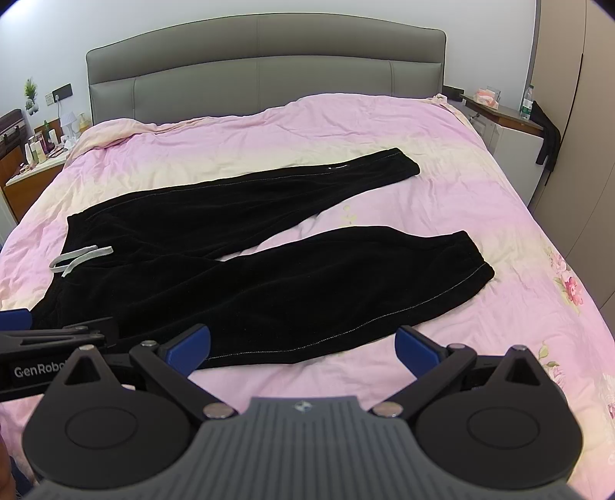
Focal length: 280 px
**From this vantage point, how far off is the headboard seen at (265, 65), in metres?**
1.056 metres from the camera.

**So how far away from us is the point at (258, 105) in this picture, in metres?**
1.135 metres, roughly.

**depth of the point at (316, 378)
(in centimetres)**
I'd say 33.0 centimetres.

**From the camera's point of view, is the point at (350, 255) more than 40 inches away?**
Nope

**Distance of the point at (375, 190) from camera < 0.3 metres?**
Nope

